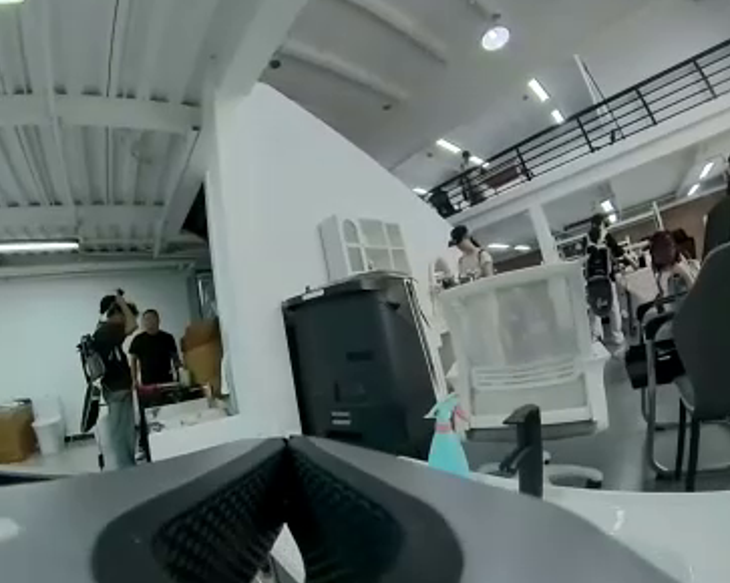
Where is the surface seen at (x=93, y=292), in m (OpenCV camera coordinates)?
(-3.842, 0.016, 3.254)

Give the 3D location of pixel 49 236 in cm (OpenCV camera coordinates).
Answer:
(-382.2, -71.6, 244.8)

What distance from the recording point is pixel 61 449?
2.528 meters

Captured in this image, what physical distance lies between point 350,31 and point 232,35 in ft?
14.871

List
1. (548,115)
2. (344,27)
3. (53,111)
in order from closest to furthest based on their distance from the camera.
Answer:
(53,111), (344,27), (548,115)

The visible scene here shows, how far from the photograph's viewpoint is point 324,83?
5420mm

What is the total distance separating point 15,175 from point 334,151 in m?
3.357

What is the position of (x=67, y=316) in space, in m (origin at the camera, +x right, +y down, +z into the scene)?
(-4.085, 0.369, 2.950)

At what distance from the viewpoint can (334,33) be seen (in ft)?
14.456

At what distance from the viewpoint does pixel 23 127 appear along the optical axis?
1.158 m

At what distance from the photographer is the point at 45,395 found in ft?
8.472

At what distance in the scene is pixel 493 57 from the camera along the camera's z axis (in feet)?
15.577

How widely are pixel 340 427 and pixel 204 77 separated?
2.248 m

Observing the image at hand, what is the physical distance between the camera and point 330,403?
1324 millimetres

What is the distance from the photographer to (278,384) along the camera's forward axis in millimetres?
1359

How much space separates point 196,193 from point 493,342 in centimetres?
280.0

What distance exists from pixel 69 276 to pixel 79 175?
212.2 centimetres

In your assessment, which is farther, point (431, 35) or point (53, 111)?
point (431, 35)

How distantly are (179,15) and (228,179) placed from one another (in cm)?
100.0

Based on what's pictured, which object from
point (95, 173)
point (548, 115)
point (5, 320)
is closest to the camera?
point (95, 173)

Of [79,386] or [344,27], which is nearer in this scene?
[79,386]

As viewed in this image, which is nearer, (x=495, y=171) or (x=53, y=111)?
(x=53, y=111)

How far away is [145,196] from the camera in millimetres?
2671
